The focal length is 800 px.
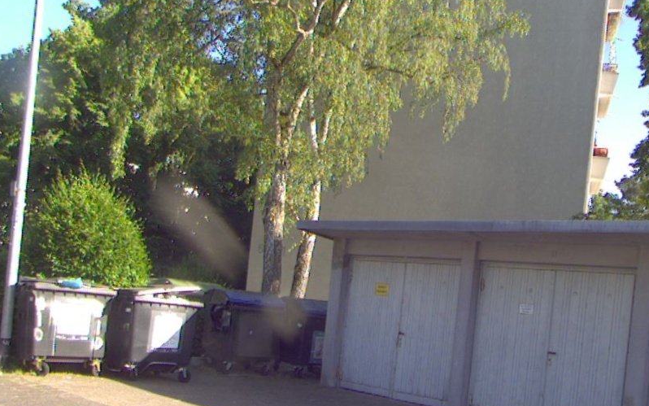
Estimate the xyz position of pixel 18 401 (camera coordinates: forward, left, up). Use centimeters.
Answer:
(930, 353, -221)

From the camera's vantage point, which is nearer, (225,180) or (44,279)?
(44,279)

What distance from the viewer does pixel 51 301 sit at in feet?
37.2

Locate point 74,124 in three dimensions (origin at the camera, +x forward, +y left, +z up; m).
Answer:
(47.10, 13.96, 4.07)

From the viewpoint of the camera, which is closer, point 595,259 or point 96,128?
point 595,259

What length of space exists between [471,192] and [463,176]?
58 cm

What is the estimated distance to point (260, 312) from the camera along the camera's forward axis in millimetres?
14302

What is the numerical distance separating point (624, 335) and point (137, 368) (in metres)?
6.92

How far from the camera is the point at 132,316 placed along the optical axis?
38.9 ft

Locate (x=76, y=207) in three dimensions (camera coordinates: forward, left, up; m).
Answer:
(12.91, 3.85, -0.09)

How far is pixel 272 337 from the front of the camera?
1452 cm

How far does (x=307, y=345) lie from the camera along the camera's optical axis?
48.5ft

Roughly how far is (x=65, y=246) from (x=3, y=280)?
126 cm

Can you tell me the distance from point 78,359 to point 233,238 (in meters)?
40.5

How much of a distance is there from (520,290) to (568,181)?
14.2 m

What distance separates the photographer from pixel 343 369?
45.5ft

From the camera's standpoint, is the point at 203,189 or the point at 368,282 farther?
the point at 203,189

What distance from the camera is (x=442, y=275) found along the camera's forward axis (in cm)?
1258

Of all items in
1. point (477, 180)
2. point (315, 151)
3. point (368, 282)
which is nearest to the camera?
point (368, 282)

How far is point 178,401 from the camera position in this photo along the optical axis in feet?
33.8

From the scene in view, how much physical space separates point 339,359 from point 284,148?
6783 mm

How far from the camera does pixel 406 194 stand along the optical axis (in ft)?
85.5

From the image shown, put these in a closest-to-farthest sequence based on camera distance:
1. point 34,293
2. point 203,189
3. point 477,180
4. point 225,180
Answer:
point 34,293 → point 477,180 → point 203,189 → point 225,180
